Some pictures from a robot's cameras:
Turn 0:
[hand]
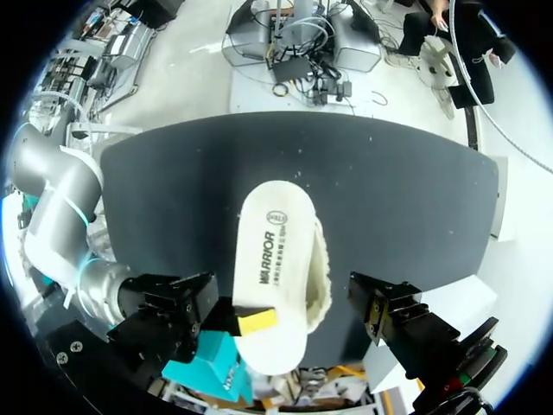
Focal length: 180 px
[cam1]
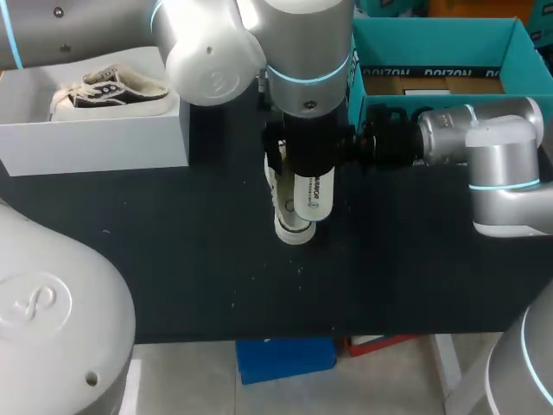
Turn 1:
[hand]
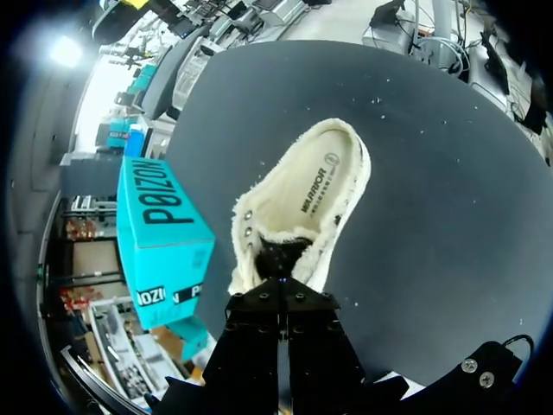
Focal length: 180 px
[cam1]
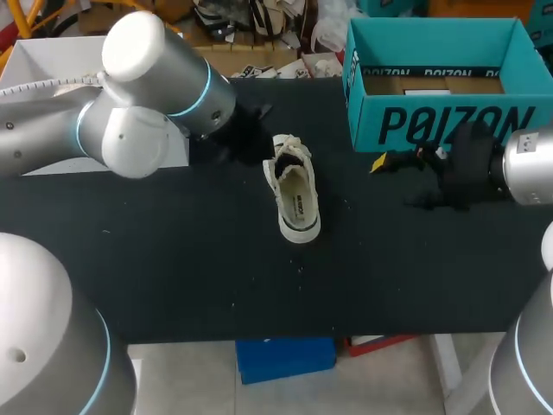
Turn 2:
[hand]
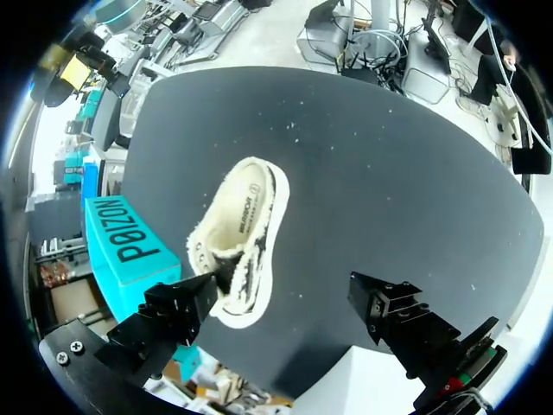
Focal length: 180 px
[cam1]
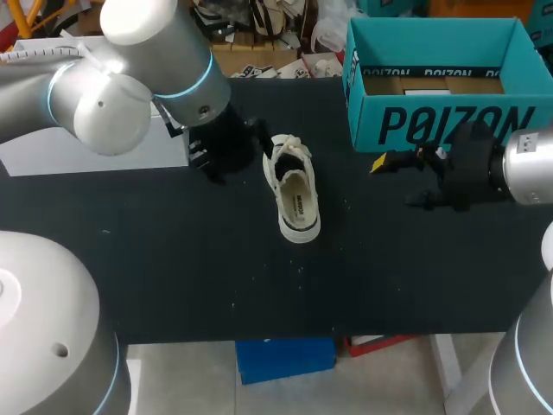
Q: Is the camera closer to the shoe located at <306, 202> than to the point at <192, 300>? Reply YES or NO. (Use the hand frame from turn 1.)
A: YES
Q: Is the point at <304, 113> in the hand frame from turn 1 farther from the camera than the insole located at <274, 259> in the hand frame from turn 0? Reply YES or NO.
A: YES
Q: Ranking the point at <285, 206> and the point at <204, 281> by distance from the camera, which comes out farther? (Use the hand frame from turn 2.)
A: the point at <285, 206>
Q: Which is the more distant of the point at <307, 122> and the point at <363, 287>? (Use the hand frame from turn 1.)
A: the point at <307, 122>
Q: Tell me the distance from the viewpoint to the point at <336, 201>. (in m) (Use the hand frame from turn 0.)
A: 0.295 m
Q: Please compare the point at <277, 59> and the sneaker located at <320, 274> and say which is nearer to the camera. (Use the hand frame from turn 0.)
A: the sneaker located at <320, 274>
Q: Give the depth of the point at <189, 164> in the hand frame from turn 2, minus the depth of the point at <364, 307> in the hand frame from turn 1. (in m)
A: 0.128 m
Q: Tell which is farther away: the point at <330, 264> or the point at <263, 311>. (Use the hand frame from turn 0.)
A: the point at <330, 264>
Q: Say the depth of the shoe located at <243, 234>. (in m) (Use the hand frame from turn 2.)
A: 0.247 m
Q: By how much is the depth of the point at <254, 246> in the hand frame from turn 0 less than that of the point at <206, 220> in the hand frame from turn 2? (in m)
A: 0.042 m
